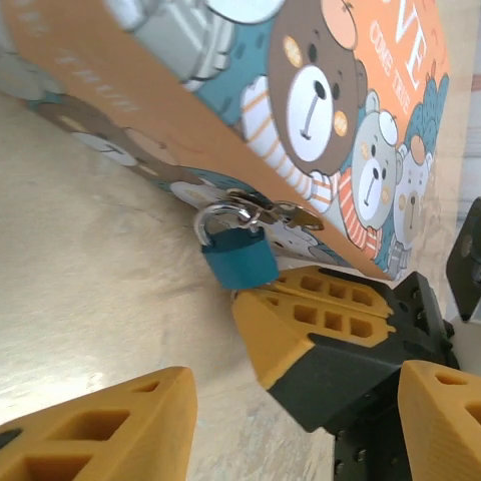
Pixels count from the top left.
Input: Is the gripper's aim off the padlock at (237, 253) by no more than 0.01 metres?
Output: No
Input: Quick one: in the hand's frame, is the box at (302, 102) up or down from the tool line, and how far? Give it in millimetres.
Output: 59 millimetres up
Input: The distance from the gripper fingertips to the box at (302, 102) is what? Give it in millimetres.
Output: 71 millimetres
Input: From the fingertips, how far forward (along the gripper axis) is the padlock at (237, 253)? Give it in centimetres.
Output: 6.0 centimetres
